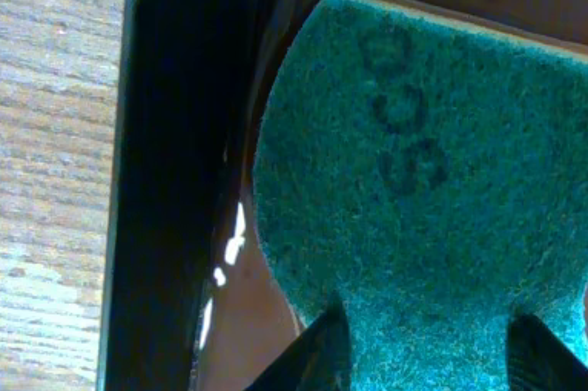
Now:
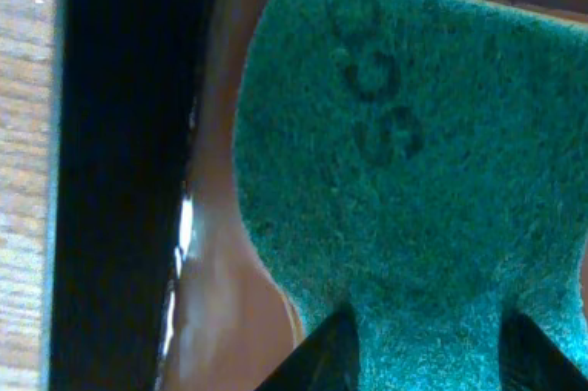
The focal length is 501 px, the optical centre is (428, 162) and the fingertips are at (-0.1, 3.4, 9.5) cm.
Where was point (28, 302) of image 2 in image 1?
[50, 332]
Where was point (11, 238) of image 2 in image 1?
[30, 267]
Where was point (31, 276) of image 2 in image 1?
[51, 305]
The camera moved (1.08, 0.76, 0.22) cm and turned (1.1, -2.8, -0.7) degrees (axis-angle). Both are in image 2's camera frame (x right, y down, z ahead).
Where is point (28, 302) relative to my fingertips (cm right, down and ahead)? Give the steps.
Match in image 1: (50, 332)
Lens distortion: small
Without the rotation = (50, 332) rotated by (-1.1, 2.8, 0.7) degrees = (83, 332)
Shift in x = 83 - 28 = 55 px
Pixels from centre = 83 - 428 = -345 px
Depth = (focal length × move right - pixels from centre × move ahead) / shift = (501 × 1.08 - (-345) × 0.22) / 55 = (541.08 - (-75.9)) / 55 = 616.98 / 55 = 11.2 cm
Right of the camera ≈ -9.1 cm
Down from the camera ≈ 3.2 cm
Offset = (right, down, depth) - fingertips = (-9.1, 3.2, 11.2) - (-0.1, 3.4, 9.5) = (-9.0, -0.2, 1.7) cm
Between the fingers? no
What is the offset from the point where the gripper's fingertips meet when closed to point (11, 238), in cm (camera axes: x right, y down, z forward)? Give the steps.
Match in image 1: (30, 267)
Lens distortion: small
Without the rotation = (30, 267) rotated by (-1.1, 2.8, 0.7) degrees = (66, 268)
Shift in x = 66 - 11 = 55 px
Pixels from centre = 66 - 428 = -362 px
Depth = (focal length × move right - pixels from centre × move ahead) / shift = (501 × 1.08 - (-362) × 0.22) / 55 = (541.08 - (-79.64)) / 55 = 620.72 / 55 = 11.3 cm
Right of the camera ≈ -9.6 cm
Down from the camera ≈ 1.7 cm
Offset = (right, down, depth) - fingertips = (-9.6, 1.7, 11.3) - (-0.1, 3.4, 9.5) = (-9.5, -1.7, 1.8) cm
Between the fingers? no
